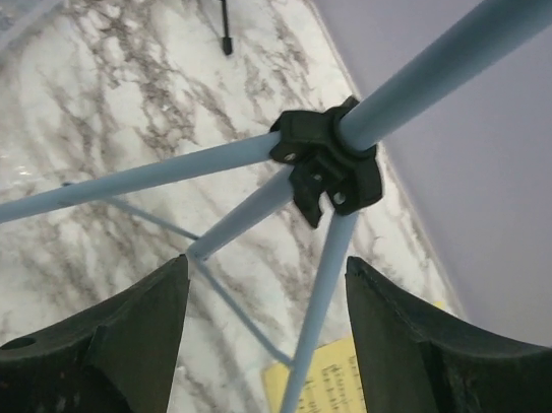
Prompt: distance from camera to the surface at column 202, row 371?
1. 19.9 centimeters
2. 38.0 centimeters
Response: 2.

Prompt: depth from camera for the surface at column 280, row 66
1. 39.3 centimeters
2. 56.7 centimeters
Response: 2.

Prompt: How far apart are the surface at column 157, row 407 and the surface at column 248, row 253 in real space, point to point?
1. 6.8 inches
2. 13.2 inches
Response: 2.

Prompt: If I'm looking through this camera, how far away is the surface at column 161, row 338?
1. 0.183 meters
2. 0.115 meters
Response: 2.

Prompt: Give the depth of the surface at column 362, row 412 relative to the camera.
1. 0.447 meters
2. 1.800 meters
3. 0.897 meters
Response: 1.

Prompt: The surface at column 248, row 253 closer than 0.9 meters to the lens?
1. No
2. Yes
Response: 2.

